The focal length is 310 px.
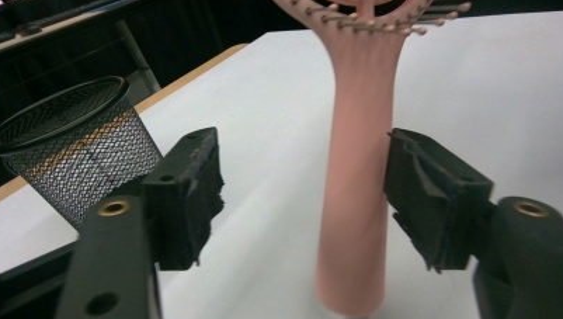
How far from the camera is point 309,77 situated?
0.385 metres

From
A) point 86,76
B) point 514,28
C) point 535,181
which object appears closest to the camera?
point 535,181

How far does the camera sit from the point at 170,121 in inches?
15.06

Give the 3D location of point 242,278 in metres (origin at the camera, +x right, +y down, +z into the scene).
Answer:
(-0.023, 0.071, 0.181)

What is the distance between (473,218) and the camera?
7.2cm

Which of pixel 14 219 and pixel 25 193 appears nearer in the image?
pixel 14 219

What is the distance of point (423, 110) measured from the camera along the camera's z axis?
0.900ft

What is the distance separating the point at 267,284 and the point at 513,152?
0.623 ft

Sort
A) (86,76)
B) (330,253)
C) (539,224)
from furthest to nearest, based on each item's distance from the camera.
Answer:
(86,76) → (330,253) → (539,224)

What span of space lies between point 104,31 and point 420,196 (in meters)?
1.875

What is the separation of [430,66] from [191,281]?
0.321m

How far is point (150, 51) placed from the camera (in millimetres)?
1715

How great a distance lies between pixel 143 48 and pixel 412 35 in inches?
64.51

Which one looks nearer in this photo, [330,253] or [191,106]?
[330,253]

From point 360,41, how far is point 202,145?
0.062 m

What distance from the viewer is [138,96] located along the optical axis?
5.770ft

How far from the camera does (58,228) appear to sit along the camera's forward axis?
0.873 ft

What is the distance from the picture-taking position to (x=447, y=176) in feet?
0.243

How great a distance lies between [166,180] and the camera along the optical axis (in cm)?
7.6

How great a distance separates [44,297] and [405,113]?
10.93 inches

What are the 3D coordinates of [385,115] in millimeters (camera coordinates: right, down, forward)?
(35, -15, 104)

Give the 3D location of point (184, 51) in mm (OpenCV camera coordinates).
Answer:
(-594, -663, 1876)
